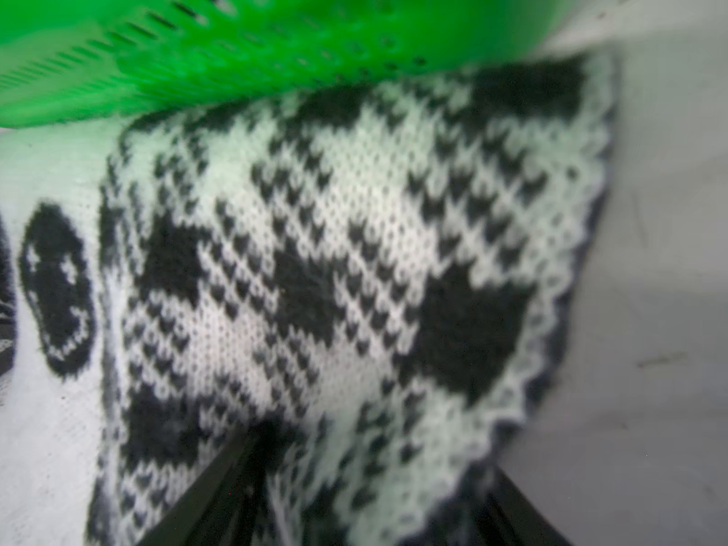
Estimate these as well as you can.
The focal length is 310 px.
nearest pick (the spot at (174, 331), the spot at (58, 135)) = the spot at (174, 331)
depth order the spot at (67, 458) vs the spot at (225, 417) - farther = the spot at (67, 458)
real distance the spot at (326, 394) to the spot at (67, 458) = 5.3 inches
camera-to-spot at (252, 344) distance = 3.1 inches
